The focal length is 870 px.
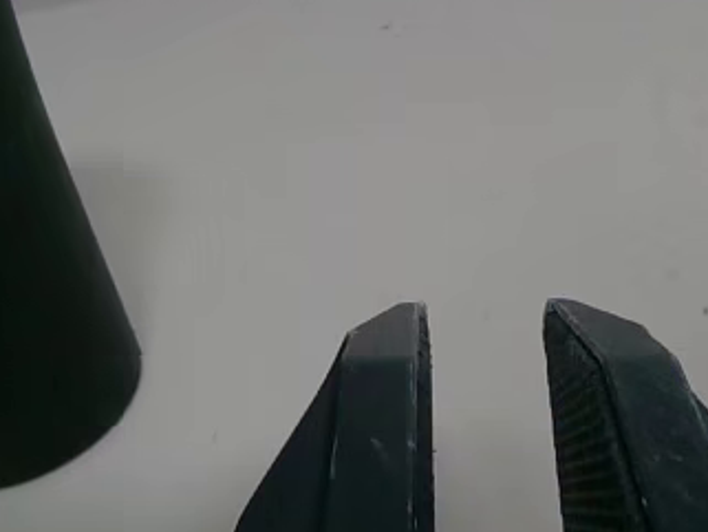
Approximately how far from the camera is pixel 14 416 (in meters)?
0.203

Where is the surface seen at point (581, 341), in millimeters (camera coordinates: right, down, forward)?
(22, 7, 83)

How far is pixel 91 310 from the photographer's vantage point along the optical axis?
0.696ft

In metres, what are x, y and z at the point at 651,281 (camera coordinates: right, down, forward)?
(0.074, 0.004, 0.212)

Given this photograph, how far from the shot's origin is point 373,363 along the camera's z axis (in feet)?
0.256

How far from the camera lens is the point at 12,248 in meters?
0.186

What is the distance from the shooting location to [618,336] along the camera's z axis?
0.263 feet

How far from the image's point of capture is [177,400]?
0.736 ft

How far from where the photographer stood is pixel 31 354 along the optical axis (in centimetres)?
19.8

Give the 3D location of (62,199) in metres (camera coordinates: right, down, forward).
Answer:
(-0.066, -0.015, 0.201)

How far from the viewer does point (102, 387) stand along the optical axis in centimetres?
21.7

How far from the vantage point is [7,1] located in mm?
181
